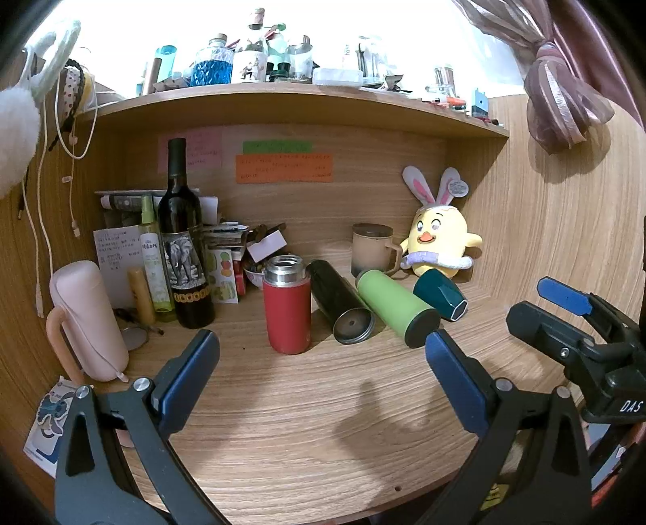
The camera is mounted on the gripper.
Not the pixel distance, the real one: how far is point [491, 349] from point [294, 294]?
(A) 15 cm
(B) 32 cm
Answer:
(B)
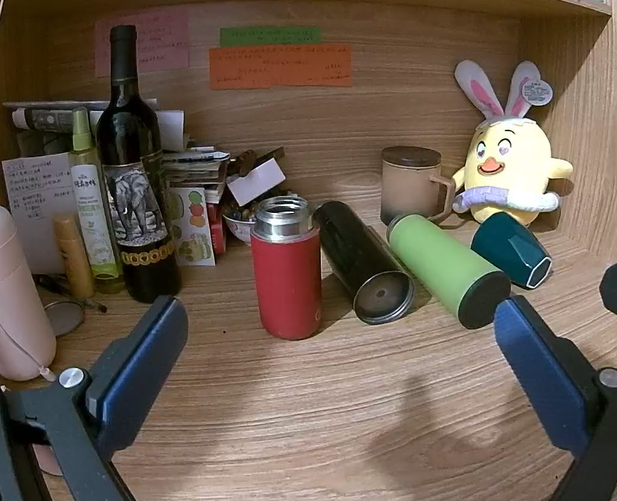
Not the pixel distance, the real one: how far is point [158, 148] from point [428, 449]?
(A) 51 cm
(B) 36 cm
Answer:
(B)
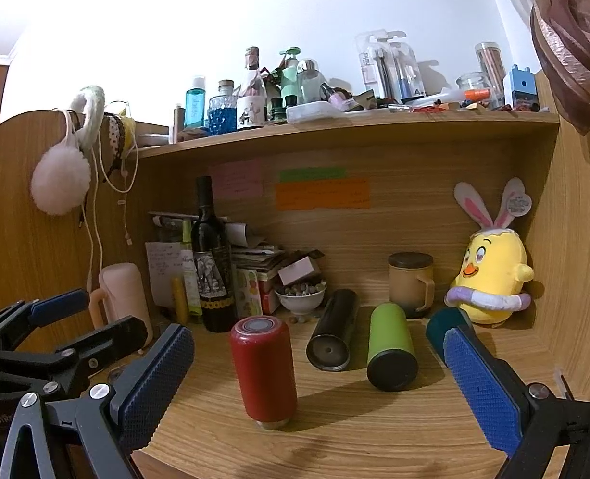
Not the pixel distance, the real one: how far is point [152, 177] from point [160, 121]?
(A) 14 cm
(B) 25 cm
Answer:
(B)
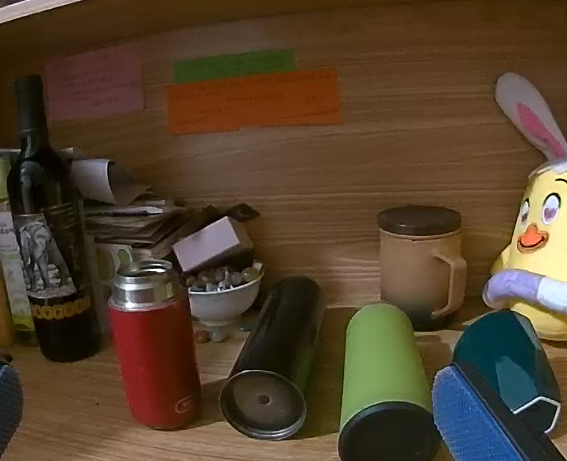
Not the pixel distance, the real one: how far is point [227, 130] from point [175, 195]?
(A) 11 cm
(B) 18 cm
Answer:
(A)
